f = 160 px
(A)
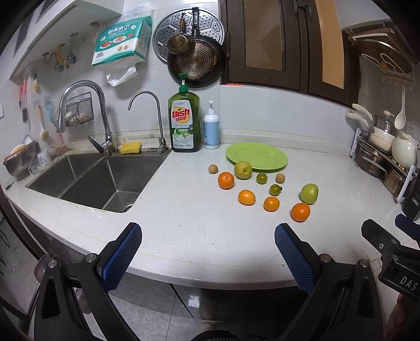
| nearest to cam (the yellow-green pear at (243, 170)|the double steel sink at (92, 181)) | yellow-green pear |
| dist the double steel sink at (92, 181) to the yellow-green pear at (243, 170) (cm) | 61.2 |
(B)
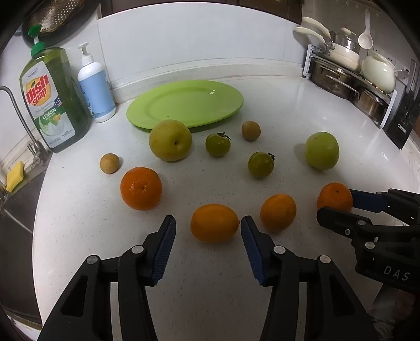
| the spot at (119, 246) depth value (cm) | 12.7 |
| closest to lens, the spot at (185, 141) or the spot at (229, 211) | spot at (229, 211) |
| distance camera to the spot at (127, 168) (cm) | 19.0 |
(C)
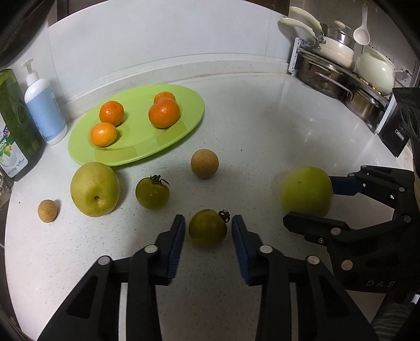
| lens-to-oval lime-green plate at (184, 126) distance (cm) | 18.8 |
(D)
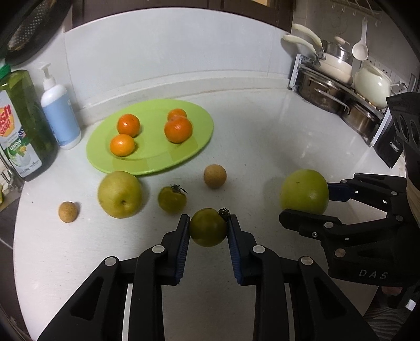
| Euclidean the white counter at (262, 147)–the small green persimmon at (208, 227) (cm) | 19.3 |
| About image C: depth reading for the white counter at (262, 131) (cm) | 21.7 |
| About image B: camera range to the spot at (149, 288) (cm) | 10.5 |
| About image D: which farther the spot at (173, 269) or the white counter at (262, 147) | white counter at (262, 147) |
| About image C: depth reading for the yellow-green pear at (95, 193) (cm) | 10.8 |
